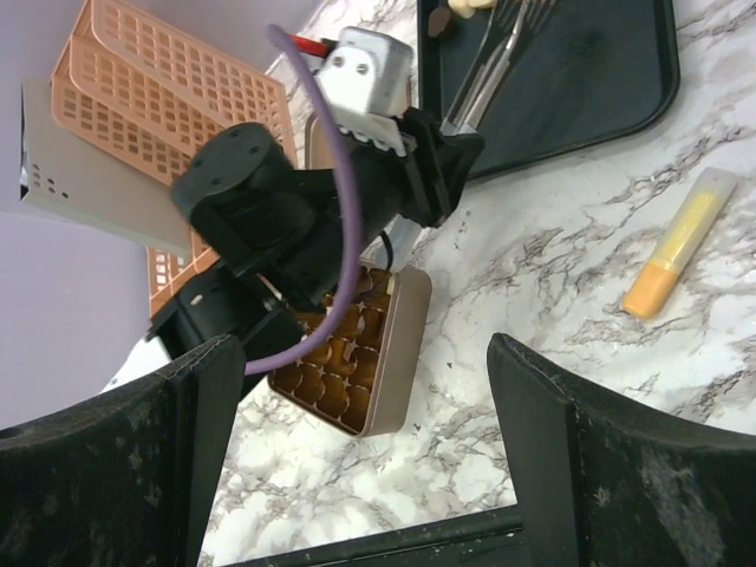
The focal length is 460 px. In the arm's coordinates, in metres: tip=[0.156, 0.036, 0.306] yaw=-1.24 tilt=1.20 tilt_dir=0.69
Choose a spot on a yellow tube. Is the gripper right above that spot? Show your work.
Yellow tube: pixel (712, 189)
Where the gripper would land: (632, 360)
Error right in the image ~ 0.070 m
Error up in the image ~ 0.118 m
Image right, in the arm's axes = (cos(yaw), sin(yaw)) = (cos(-1.24), sin(-1.24)) = (0.325, -0.946)
Image up, in the arm's axes = (-sin(yaw), cos(yaw)) = (0.946, 0.325)
Move = error right * image right + error up * image up = 0.070 * (0.325, -0.946) + 0.118 * (0.946, 0.325) = (0.134, -0.028) m
New position = tip + move = (0.156, 0.036) + (0.134, -0.028) = (0.290, 0.008) m
Distance to move = sqrt(0.134**2 + (-0.028)**2) = 0.137 m
Lined up (within 0.02 m)? 0.137 >= 0.02, so no
